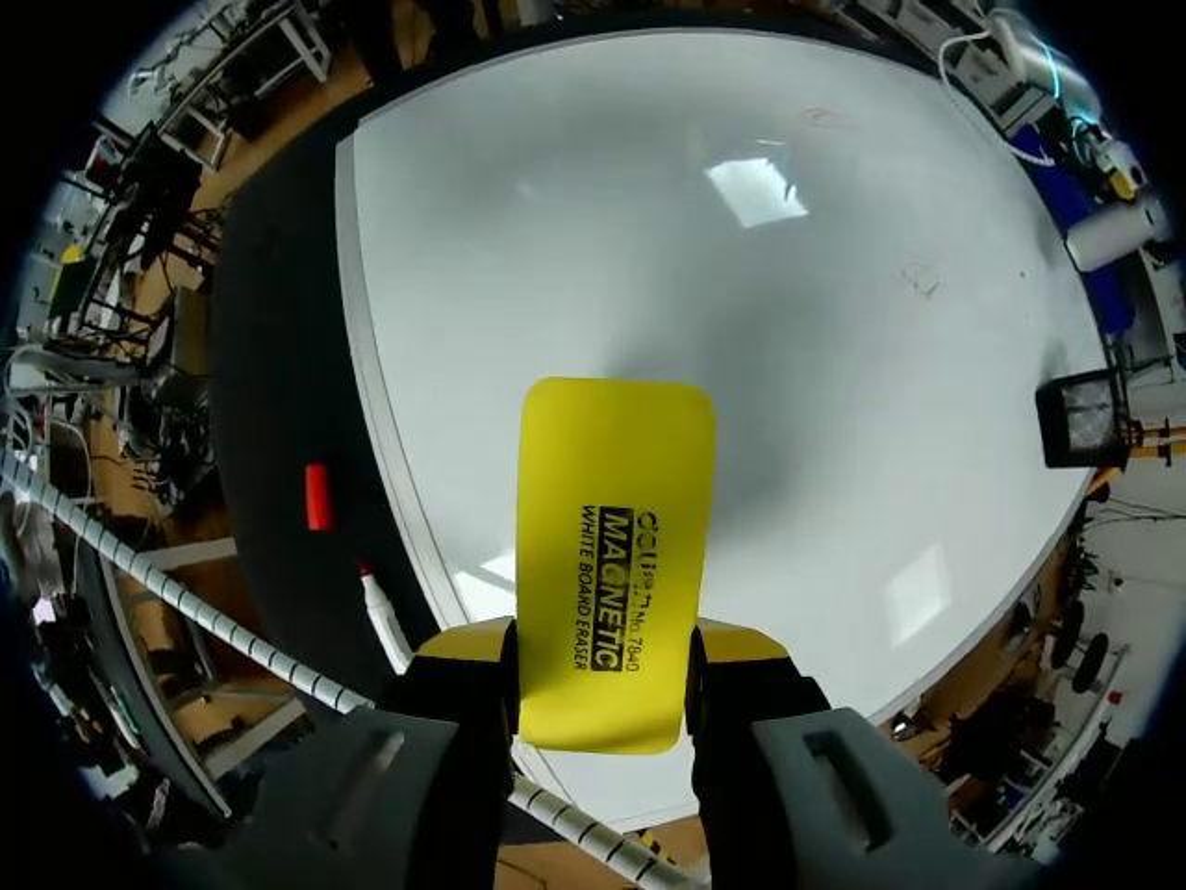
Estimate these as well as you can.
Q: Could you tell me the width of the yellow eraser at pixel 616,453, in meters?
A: around 0.043 meters
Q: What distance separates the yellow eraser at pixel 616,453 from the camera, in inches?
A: around 3.5 inches
